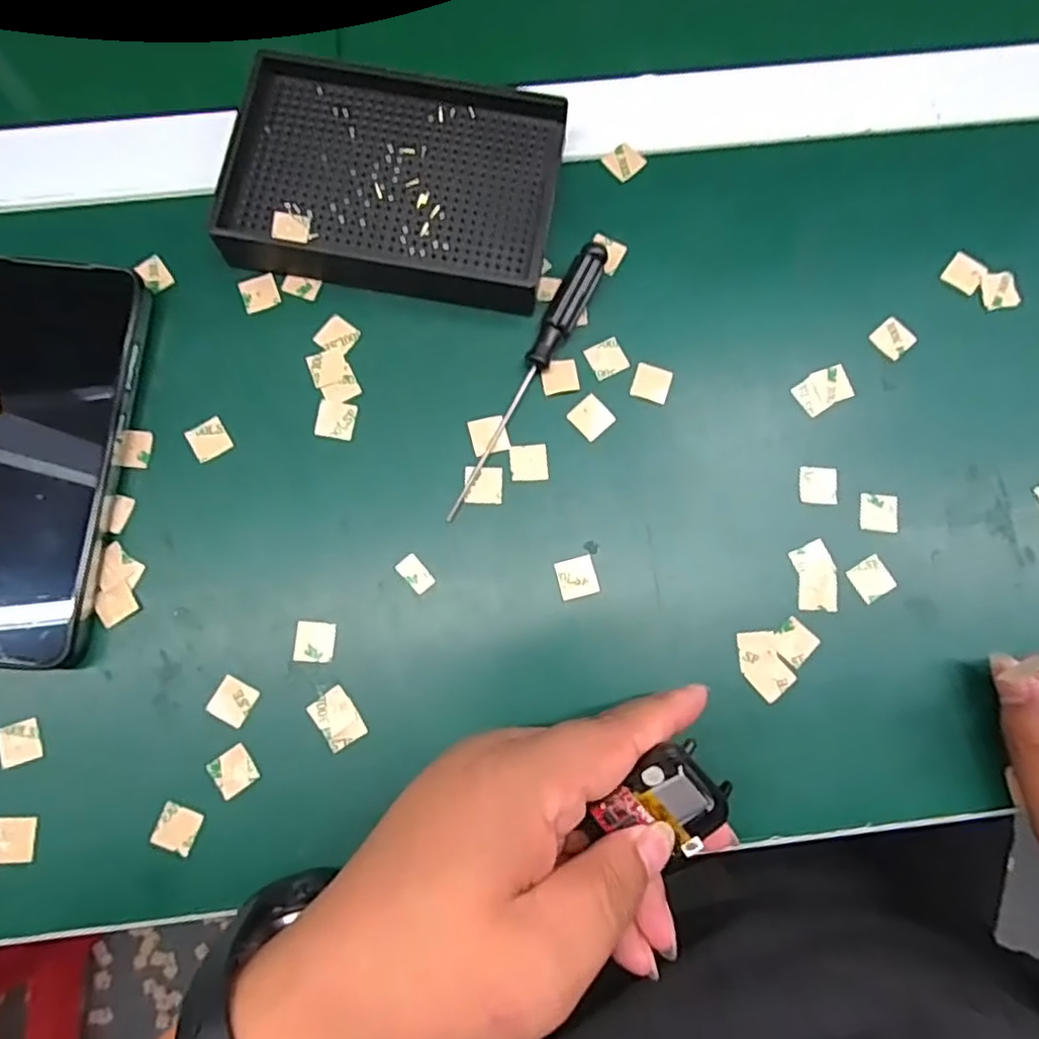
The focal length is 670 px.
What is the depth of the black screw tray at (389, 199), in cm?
29.1
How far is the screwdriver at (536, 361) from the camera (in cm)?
27.9
